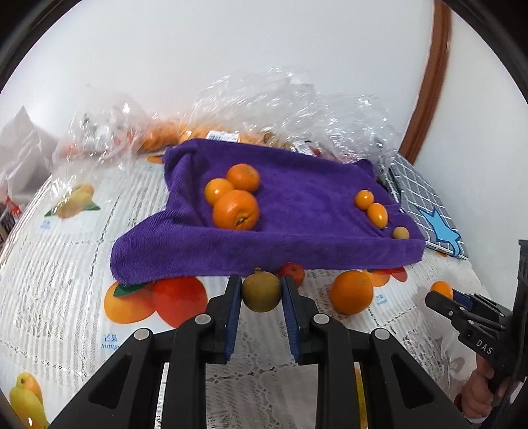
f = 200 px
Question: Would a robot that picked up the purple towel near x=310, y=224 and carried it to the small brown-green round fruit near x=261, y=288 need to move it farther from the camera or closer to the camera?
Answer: closer

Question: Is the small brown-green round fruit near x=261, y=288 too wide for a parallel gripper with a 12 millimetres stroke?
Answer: yep

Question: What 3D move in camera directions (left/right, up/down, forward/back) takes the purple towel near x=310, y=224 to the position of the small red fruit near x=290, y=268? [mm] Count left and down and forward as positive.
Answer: [36, 38, -78]

